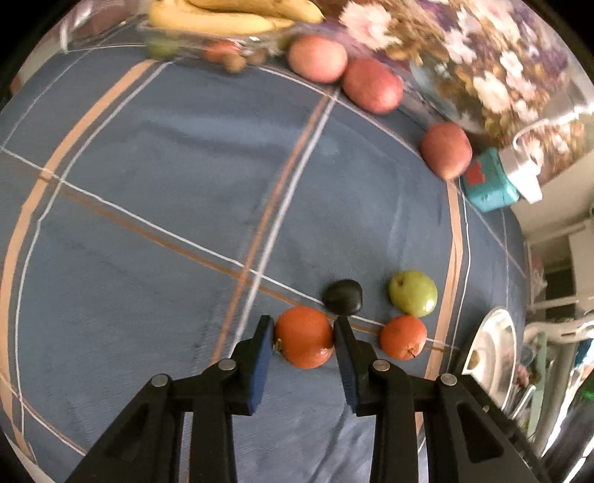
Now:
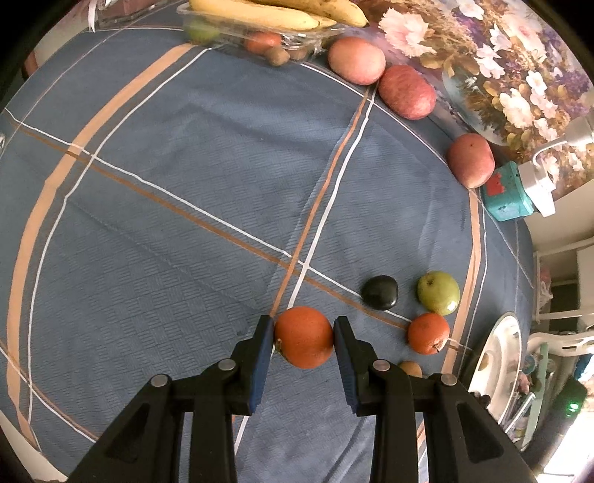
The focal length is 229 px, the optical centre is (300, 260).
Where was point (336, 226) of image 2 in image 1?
[291, 231]
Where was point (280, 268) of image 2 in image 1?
[232, 278]
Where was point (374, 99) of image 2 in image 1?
[337, 96]
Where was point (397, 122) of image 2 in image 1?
[362, 117]
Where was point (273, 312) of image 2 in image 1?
[227, 322]
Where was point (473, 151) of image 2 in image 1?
[447, 140]
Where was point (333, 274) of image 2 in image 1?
[289, 281]
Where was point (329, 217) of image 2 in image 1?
[284, 222]
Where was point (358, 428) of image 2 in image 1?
[333, 438]
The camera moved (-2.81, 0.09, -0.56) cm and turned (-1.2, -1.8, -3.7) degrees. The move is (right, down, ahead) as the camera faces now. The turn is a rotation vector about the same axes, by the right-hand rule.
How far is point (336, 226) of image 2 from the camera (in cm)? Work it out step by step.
Match in image 1: (291, 231)
Lens distortion: small
Corrected for the turn = (291, 231) rotated by (1.2, 1.8, 3.7) degrees = (300, 226)
Disparity in x = 300 − 336 = -36 px
Pixels from centre = 300 − 300 = 0 px
Depth = (focal length × move right − pixels from centre × move ahead) / disparity = (229 × (-2.81) − 0 × (-0.56)) / (-36) = (-643.49 − 0) / (-36) = -643.49 / (-36) = 17.9 cm
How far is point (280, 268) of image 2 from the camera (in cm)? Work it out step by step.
Match in image 1: (232, 278)
Lens distortion: small
Corrected for the turn = (232, 278) rotated by (1.2, 1.8, 3.7) degrees = (239, 269)
Disparity in x = 239 − 280 = -41 px
Pixels from centre = 239 − 300 = -61 px
Depth = (focal length × move right − pixels from centre × move ahead) / disparity = (229 × (-2.81) − (-61) × (-0.56)) / (-41) = (-643.49 − 34.16) / (-41) = -677.65 / (-41) = 16.5 cm
